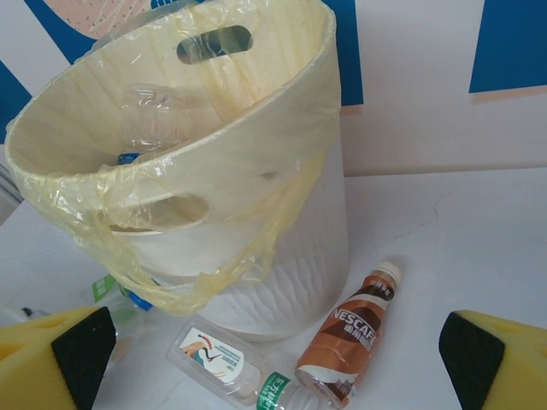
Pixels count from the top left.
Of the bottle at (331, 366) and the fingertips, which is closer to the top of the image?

the fingertips

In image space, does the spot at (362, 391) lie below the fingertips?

yes

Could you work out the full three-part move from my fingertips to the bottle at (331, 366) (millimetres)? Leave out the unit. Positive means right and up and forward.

+51, -196, +137

